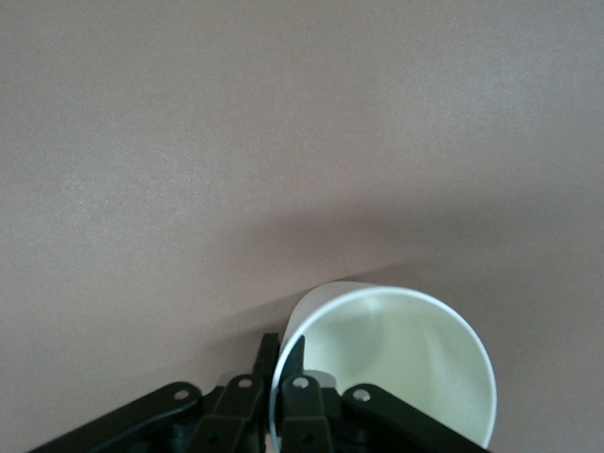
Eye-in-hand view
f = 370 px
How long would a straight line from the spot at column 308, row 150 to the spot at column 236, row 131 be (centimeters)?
Roughly 3.8 cm in a straight line.
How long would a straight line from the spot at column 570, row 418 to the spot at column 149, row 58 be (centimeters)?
Roughly 30.9 cm in a straight line.
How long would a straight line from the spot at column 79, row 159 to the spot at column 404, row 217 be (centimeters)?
Roughly 17.1 cm in a straight line.
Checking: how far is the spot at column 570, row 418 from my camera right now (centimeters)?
That's 21.4 cm.
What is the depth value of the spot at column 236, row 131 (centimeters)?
18.9 cm, roughly.
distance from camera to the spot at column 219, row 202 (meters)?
I'd say 0.191 m.
